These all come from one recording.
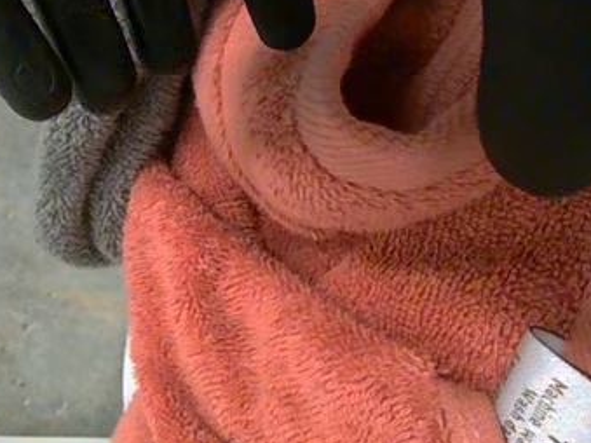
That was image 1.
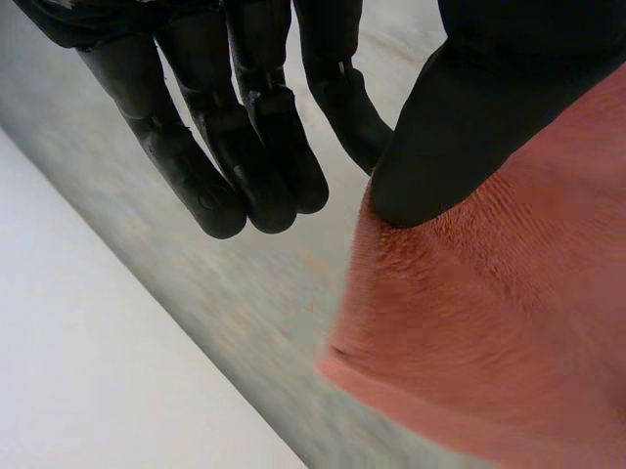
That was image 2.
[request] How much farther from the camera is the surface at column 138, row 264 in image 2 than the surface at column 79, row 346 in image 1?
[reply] 0.206 m
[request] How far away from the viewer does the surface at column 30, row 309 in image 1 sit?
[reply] ~0.439 m
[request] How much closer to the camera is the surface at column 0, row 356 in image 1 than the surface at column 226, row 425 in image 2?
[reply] 0.110 m
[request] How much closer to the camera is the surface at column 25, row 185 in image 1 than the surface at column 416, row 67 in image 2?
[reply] 0.127 m
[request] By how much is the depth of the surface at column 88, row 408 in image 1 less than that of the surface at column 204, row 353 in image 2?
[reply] 0.148 m
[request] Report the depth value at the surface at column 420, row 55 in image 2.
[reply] ~0.555 m
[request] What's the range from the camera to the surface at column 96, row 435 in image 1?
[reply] ~0.464 m
